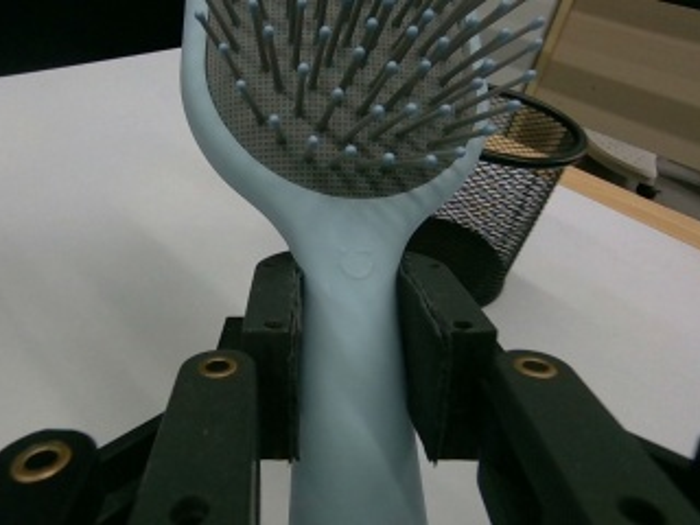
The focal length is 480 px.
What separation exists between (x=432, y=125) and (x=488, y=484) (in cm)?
6.3

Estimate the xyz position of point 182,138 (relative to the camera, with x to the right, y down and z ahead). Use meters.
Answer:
(-0.135, -0.100, 0.372)

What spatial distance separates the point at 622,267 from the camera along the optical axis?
334mm

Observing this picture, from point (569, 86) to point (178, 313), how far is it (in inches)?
55.23

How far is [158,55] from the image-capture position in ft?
1.66

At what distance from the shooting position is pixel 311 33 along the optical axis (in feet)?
0.29

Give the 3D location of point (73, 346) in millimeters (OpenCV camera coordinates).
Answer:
(-129, 39, 210)

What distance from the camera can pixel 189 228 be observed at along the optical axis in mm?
288

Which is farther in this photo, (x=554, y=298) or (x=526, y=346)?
(x=554, y=298)

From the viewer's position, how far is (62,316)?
22.2cm

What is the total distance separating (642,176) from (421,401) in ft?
6.48

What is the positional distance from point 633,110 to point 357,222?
1454 mm

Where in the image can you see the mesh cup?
[499,206]

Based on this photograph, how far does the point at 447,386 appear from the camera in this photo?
7.5 centimetres

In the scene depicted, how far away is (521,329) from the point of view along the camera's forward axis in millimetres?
272

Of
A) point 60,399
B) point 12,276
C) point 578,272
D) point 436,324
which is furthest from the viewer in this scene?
point 578,272

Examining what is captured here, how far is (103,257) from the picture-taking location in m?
0.26

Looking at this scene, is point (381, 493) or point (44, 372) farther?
point (44, 372)
